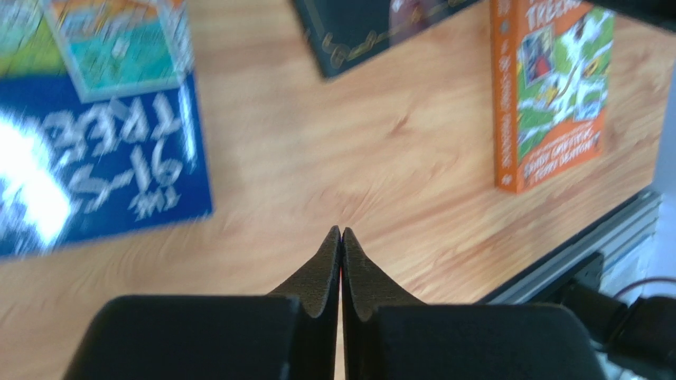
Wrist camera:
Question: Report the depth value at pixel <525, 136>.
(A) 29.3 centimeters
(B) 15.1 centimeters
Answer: (A)

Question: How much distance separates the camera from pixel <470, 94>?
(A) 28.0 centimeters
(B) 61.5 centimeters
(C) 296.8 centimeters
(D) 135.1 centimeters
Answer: (A)

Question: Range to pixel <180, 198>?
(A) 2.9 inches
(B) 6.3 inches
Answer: (B)

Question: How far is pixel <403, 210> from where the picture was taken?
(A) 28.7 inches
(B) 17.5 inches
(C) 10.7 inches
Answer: (C)

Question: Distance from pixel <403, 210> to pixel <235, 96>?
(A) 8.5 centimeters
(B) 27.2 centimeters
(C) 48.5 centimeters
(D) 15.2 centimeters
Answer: (D)

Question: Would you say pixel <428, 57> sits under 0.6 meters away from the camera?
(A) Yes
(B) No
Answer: (A)

